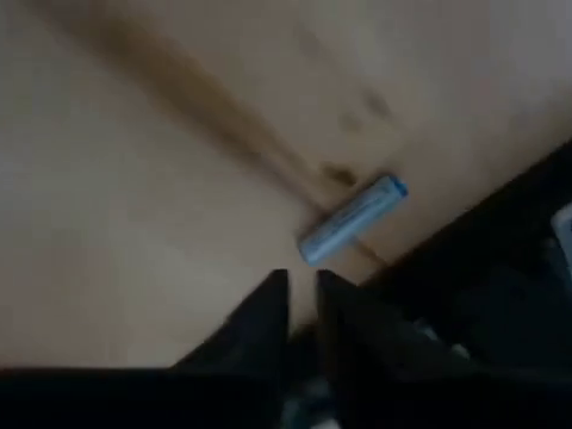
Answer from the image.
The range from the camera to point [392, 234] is 158 millimetres.
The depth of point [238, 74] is 103 millimetres.
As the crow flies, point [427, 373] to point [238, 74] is 84 millimetres.
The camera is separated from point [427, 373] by 52 millimetres.
